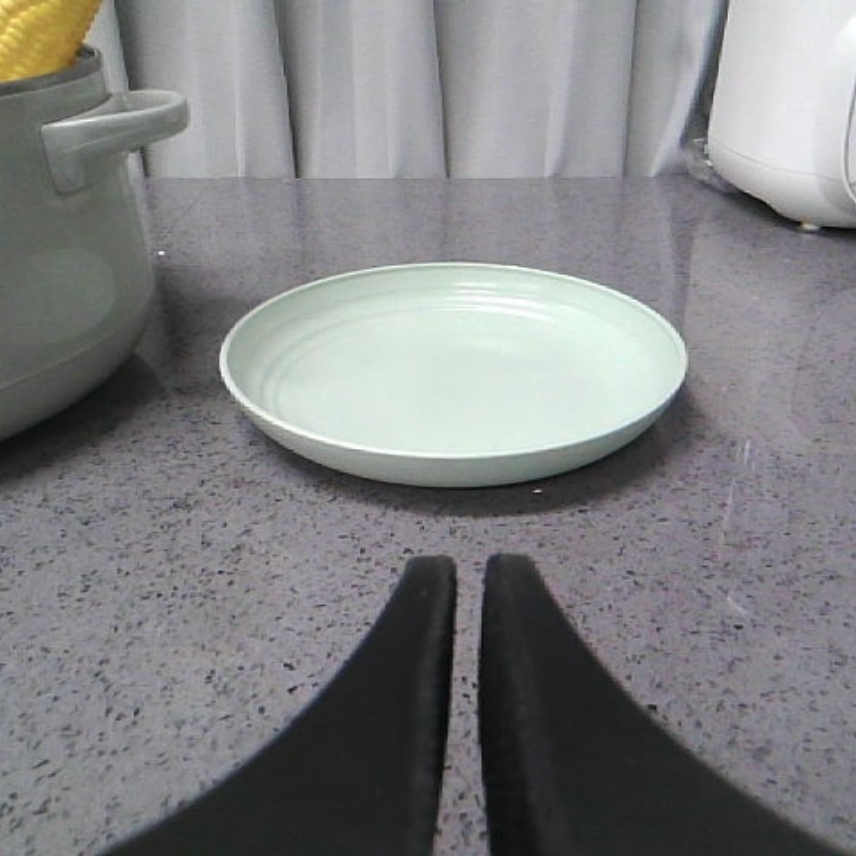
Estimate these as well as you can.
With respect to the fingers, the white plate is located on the left.
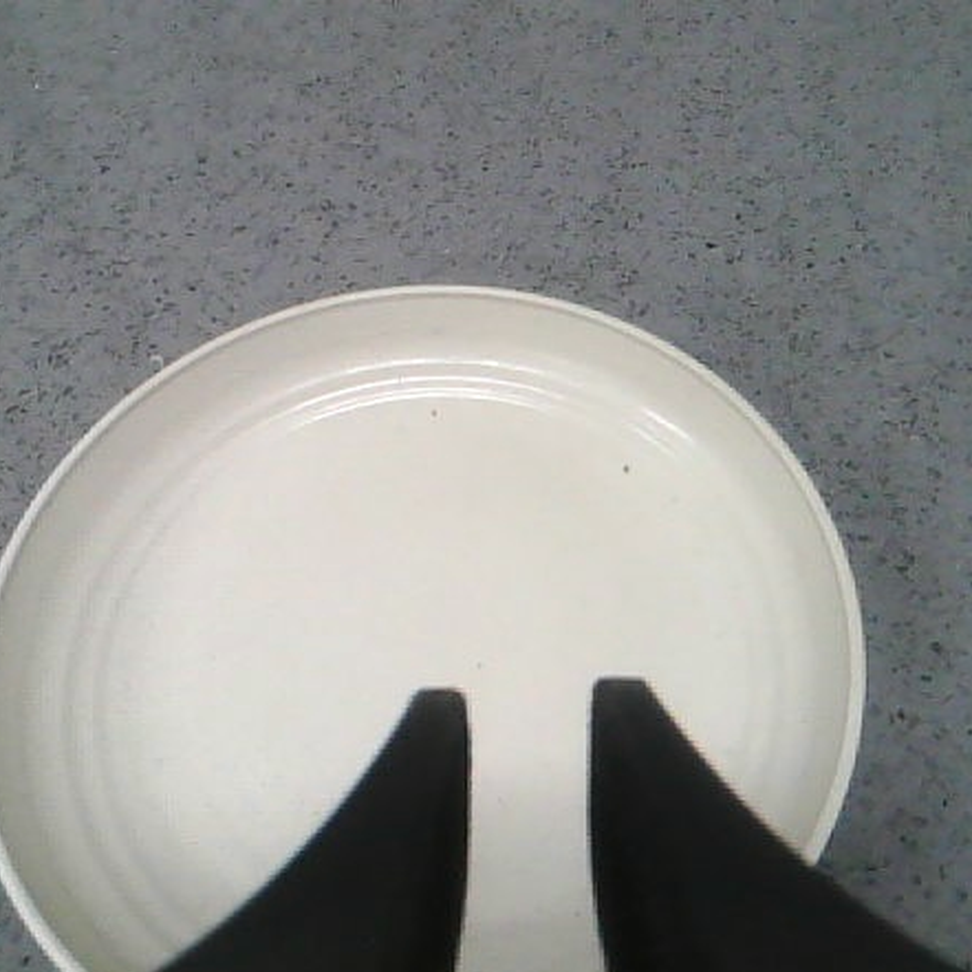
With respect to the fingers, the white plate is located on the left.
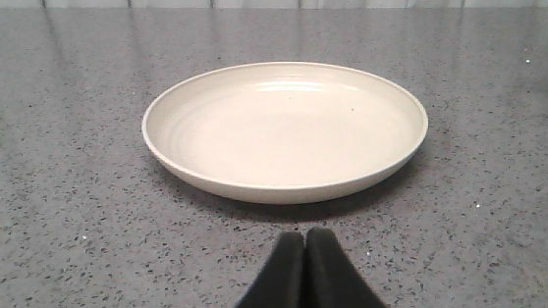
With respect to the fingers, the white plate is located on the left.
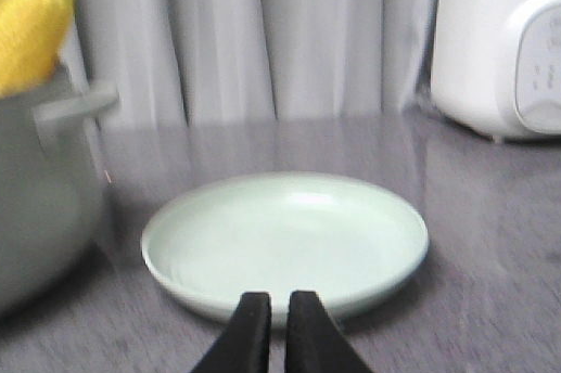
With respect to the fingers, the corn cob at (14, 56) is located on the left.
